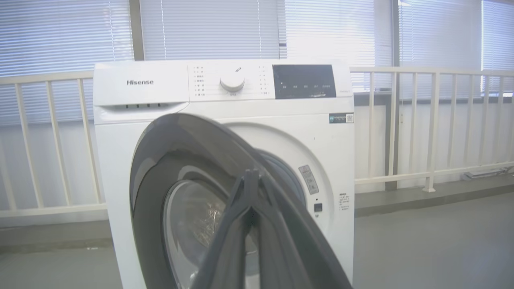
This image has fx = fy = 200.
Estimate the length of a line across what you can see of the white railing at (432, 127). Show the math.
True size ≈ 89.4 cm
Opposite edges: (432, 68), (432, 191)
Size in the image = 191 − 68 = 123 px
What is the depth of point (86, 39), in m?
1.082
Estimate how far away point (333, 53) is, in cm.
128.9
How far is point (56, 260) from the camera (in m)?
0.993
